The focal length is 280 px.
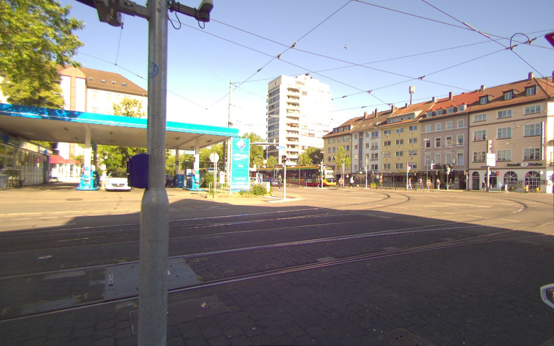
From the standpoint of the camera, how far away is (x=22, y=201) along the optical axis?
13.3 metres

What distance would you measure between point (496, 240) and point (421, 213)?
15.3 feet

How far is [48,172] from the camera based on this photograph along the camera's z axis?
3748 centimetres

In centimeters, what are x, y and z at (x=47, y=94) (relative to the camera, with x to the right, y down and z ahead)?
(-3556, -1192, 4361)

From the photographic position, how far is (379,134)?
7274cm

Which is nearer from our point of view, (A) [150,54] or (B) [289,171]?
(A) [150,54]

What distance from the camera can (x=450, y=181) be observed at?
57.9 meters

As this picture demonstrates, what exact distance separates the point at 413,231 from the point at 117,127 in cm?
2228

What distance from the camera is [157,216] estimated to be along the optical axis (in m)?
9.27

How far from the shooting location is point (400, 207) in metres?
12.6

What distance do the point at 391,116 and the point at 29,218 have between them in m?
72.8

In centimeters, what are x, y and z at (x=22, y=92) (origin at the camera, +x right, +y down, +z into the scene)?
(-3667, -1137, 4067)

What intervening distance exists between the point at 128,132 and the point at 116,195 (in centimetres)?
953

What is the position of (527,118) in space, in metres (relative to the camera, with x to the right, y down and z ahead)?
(41.00, -8.95, 46.80)

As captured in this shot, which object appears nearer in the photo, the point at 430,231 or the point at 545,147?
the point at 430,231

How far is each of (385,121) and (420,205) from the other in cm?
6288

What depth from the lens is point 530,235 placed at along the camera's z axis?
22.8 feet

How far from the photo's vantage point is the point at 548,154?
4471 centimetres

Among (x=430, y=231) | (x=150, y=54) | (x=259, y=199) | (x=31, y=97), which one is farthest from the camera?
(x=31, y=97)

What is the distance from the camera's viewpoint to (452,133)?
57.3 m

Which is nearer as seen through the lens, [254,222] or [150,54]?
[150,54]

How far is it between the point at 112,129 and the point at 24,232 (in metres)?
18.9

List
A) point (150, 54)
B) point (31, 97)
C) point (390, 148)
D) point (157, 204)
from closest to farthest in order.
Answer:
1. point (150, 54)
2. point (157, 204)
3. point (31, 97)
4. point (390, 148)
